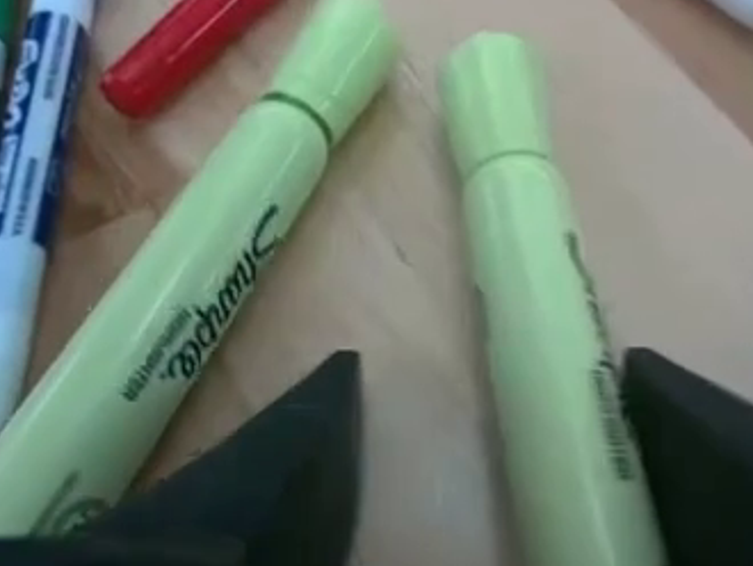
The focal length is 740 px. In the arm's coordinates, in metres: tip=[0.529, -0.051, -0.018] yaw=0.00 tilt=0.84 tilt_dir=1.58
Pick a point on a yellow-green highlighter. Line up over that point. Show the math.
Yellow-green highlighter: pixel (546, 361)
Where the gripper would land: (493, 375)
Gap right in the picture ≈ 0.005 m
Gap up in the picture ≈ -0.005 m
Picture right, in the arm's axes = (cos(yaw), sin(yaw)) = (cos(0.00), sin(0.00)) = (1.000, 0.000)
Picture up, in the arm's axes = (-sin(yaw), cos(yaw)) = (0.000, 1.000)
Move = gap right × picture right + gap up × picture up = 0.005 × (1.000, 0.000) + (-0.005) × (0.000, 1.000) = (0.005, -0.005) m
Target = tip + move = (0.529, -0.051) + (0.005, -0.005) = (0.534, -0.056) m
Distance to move = √(0.005² + (-0.005)²) = 0.007 m
Lined up before moving (within 0.02 m)? 0.007 < 0.02, so yes
